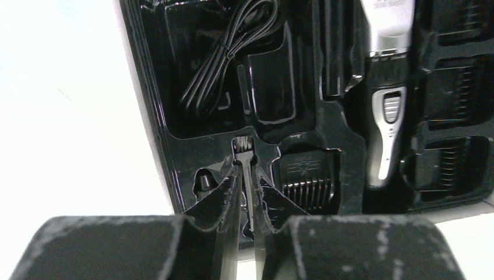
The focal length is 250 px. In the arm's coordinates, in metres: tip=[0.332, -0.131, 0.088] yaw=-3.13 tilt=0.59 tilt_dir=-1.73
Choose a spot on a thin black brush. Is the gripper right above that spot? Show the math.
Thin black brush: pixel (244, 150)
Where the gripper would land: (242, 157)
Error right in the picture: about 0.001 m
Error up in the picture: about 0.005 m
Picture right, in the arm's axes = (cos(yaw), sin(yaw)) = (cos(-3.13), sin(-3.13)) = (-1.000, -0.012)
Picture up, in the arm's axes = (-sin(yaw), cos(yaw)) = (0.012, -1.000)
Move = error right * picture right + error up * picture up = 0.001 * (-1.000, -0.012) + 0.005 * (0.012, -1.000) = (-0.001, -0.005) m
Target = tip + move = (0.332, -0.131) + (-0.001, -0.005) = (0.331, -0.136) m
Length of the move = sqrt((-0.001)^2 + (-0.005)^2) = 0.005 m
Lined up (within 0.02 m)? 0.005 < 0.02, so yes
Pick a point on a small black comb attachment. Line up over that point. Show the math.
Small black comb attachment: pixel (307, 175)
Where the gripper would land: (242, 157)
Error right in the picture: about 0.050 m
Error up in the picture: about -0.020 m
Picture right, in the arm's axes = (cos(yaw), sin(yaw)) = (cos(-3.13), sin(-3.13)) = (-1.000, -0.012)
Picture up, in the arm's axes = (-sin(yaw), cos(yaw)) = (0.012, -1.000)
Move = error right * picture right + error up * picture up = 0.050 * (-1.000, -0.012) + (-0.020) * (0.012, -1.000) = (-0.050, 0.019) m
Target = tip + move = (0.332, -0.131) + (-0.050, 0.019) = (0.282, -0.112) m
Length of the move = sqrt((-0.050)^2 + 0.019^2) = 0.053 m
Lined up before the move (within 0.02 m)? 0.053 >= 0.02, so no
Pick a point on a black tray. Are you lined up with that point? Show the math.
Black tray: pixel (148, 105)
Where the gripper would land: (242, 157)
Error right in the picture: about -0.058 m
Error up in the picture: about 0.039 m
Picture right, in the arm's axes = (cos(yaw), sin(yaw)) = (cos(-3.13), sin(-3.13)) = (-1.000, -0.012)
Picture up, in the arm's axes = (-sin(yaw), cos(yaw)) = (0.012, -1.000)
Move = error right * picture right + error up * picture up = -0.058 * (-1.000, -0.012) + 0.039 * (0.012, -1.000) = (0.058, -0.038) m
Target = tip + move = (0.332, -0.131) + (0.058, -0.038) = (0.390, -0.169) m
Length of the move = sqrt(0.058^2 + (-0.038)^2) = 0.069 m
Lined up (within 0.02 m)? 0.069 >= 0.02, so no
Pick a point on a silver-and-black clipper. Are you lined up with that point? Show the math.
Silver-and-black clipper: pixel (389, 99)
Where the gripper would land: (242, 157)
Error right in the picture: about 0.104 m
Error up in the picture: about 0.038 m
Picture right, in the arm's axes = (cos(yaw), sin(yaw)) = (cos(-3.13), sin(-3.13)) = (-1.000, -0.012)
Picture up, in the arm's axes = (-sin(yaw), cos(yaw)) = (0.012, -1.000)
Move = error right * picture right + error up * picture up = 0.104 * (-1.000, -0.012) + 0.038 * (0.012, -1.000) = (-0.104, -0.039) m
Target = tip + move = (0.332, -0.131) + (-0.104, -0.039) = (0.228, -0.170) m
Length of the move = sqrt((-0.104)^2 + (-0.039)^2) = 0.111 m
Lined up (within 0.02 m)? 0.111 >= 0.02, so no
